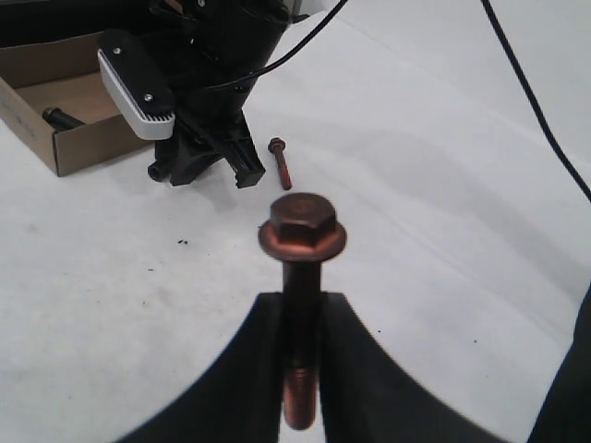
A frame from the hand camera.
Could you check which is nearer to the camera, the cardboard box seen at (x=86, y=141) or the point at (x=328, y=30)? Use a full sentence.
Of the cardboard box seen at (x=86, y=141) and the point at (x=328, y=30), the lower depth value goes to the cardboard box seen at (x=86, y=141).

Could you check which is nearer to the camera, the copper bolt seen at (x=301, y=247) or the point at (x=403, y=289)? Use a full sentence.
Of the copper bolt seen at (x=301, y=247) and the point at (x=403, y=289), the lower depth value goes to the copper bolt seen at (x=301, y=247).

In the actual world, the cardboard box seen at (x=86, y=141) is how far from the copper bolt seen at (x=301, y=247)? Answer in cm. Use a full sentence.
Measured in 3D, the distance from the cardboard box seen at (x=86, y=141) to the copper bolt seen at (x=301, y=247) is 37.4 centimetres.

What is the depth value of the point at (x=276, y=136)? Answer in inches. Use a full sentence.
From the viewpoint of this photo, the point at (x=276, y=136) is 21.4 inches away.

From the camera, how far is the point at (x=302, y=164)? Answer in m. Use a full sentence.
In camera coordinates, the point at (x=302, y=164) has a depth of 0.514 metres.

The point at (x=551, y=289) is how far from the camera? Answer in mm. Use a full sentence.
The estimated depth of the point at (x=551, y=289) from the camera is 461 millimetres.

